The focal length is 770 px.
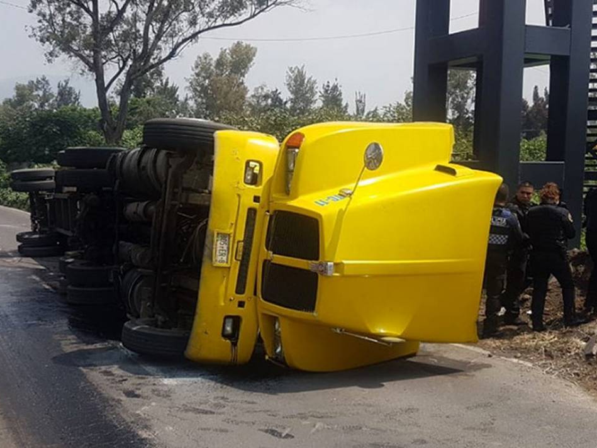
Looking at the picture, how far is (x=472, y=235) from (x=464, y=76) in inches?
1395

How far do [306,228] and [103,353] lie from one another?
280 cm

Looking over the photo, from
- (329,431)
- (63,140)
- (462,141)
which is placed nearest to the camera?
(329,431)

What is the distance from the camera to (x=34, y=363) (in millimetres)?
7182

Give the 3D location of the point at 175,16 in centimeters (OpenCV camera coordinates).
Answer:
(-510, -857, 3166)

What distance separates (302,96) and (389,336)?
213 feet

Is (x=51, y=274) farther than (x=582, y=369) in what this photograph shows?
Yes

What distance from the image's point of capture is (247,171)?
21.2 ft

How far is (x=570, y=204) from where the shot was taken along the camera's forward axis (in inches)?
437

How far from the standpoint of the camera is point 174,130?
22.5ft

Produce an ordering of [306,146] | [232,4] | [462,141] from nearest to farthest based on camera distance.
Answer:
[306,146]
[462,141]
[232,4]

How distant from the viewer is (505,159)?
34.3 feet

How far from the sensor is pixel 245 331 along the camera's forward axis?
6416 millimetres

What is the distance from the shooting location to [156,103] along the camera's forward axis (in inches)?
2179

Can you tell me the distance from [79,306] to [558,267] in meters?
5.80

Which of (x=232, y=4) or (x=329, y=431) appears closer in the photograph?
(x=329, y=431)

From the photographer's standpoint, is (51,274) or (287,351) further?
(51,274)

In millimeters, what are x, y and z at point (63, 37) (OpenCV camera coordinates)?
(-9612, -7640, 31340)

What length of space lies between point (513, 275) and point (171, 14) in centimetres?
2590

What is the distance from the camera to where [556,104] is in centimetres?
1115

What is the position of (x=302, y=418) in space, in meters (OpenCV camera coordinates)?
(0.03, 1.39, 5.48)

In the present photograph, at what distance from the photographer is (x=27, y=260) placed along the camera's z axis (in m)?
15.7

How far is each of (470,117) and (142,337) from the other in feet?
100
